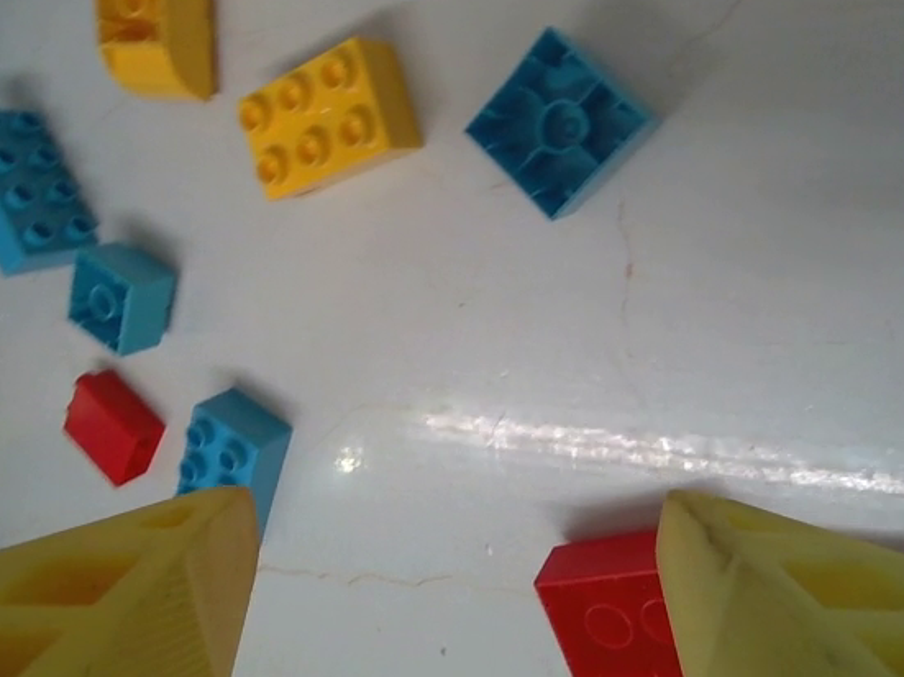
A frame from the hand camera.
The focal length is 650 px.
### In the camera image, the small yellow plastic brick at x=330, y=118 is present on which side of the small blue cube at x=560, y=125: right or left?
Left

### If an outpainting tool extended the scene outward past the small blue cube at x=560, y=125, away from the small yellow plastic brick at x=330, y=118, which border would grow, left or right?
Right

